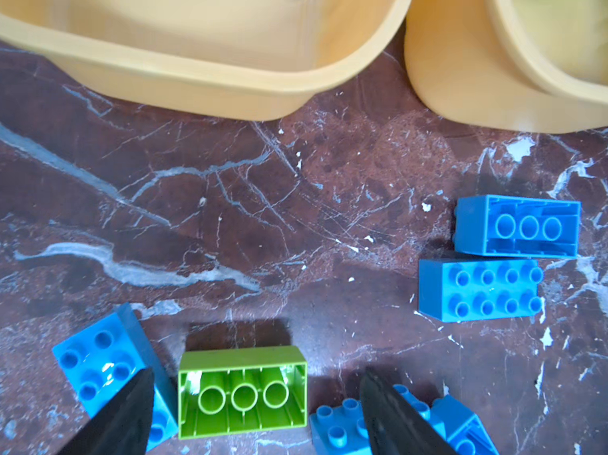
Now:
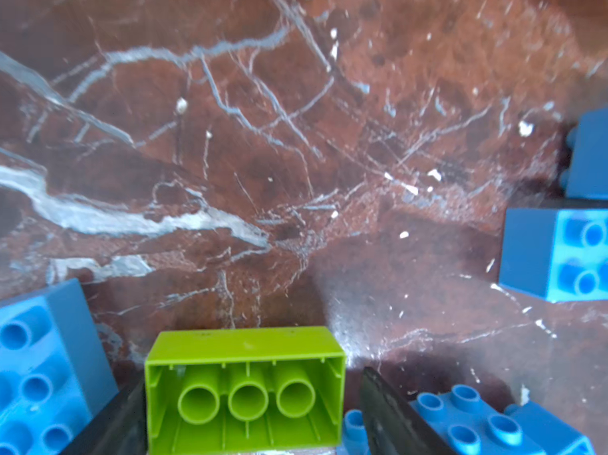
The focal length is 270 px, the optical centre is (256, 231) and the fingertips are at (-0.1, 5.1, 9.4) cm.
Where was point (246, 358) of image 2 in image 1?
[243, 367]
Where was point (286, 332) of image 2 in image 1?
[269, 349]
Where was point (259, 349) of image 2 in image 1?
[251, 361]
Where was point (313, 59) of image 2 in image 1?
[286, 169]
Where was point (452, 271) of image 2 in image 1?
[386, 303]
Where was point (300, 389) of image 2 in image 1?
[278, 388]
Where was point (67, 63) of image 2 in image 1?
[130, 178]
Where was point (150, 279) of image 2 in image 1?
[180, 316]
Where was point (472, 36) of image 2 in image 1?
[386, 152]
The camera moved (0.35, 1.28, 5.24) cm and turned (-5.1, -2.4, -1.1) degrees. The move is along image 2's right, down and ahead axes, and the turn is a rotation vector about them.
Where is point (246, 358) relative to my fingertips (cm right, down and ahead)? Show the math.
Match in image 1: (243, 367)
Lens distortion: small, but non-square pixels can throw off triangulation
Depth by eye ≈ 8.3 cm
Right of the camera ≈ -0.3 cm
Down from the camera ≈ 3.7 cm
From the fingertips = (right, down, depth) − fingertips = (-0.3, 3.7, 8.3) − (-0.1, 5.1, 9.4) = (-0.2, -1.4, -1.1) cm
Would the fingertips close on that exact spot? maybe
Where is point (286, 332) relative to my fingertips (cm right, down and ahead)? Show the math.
Match in image 1: (269, 349)
Lens distortion: small, but non-square pixels can throw off triangulation
Depth by eye ≈ 9.8 cm
Right of the camera ≈ 1.1 cm
Down from the camera ≈ 3.4 cm
From the fingertips = (right, down, depth) − fingertips = (1.1, 3.4, 9.8) − (-0.1, 5.1, 9.4) = (1.2, -1.7, 0.4) cm
Would the fingertips close on that exact spot? maybe
